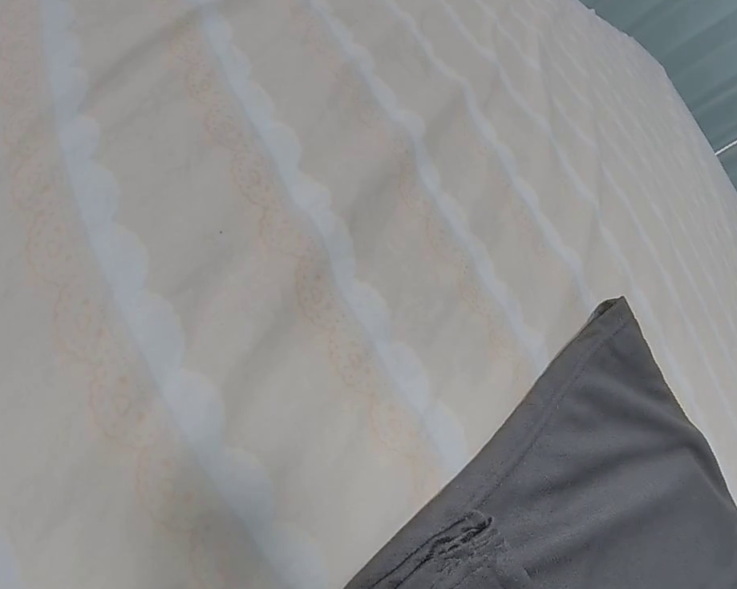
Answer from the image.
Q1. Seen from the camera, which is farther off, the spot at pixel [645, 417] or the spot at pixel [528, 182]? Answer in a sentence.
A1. Of the pair the spot at pixel [645, 417] and the spot at pixel [528, 182], the one farther out is the spot at pixel [528, 182].

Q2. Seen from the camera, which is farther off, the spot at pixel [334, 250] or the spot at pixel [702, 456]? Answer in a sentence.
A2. Of the pair the spot at pixel [334, 250] and the spot at pixel [702, 456], the one farther out is the spot at pixel [702, 456].

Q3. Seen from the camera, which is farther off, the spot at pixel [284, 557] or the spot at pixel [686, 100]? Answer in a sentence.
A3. Of the pair the spot at pixel [284, 557] and the spot at pixel [686, 100], the one farther out is the spot at pixel [686, 100].

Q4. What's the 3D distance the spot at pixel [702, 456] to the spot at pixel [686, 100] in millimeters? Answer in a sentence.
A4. Going straight from the spot at pixel [702, 456] to the spot at pixel [686, 100] covers 1513 mm.

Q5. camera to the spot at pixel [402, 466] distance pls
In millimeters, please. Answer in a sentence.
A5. The z-distance from the camera to the spot at pixel [402, 466] is 147 mm.

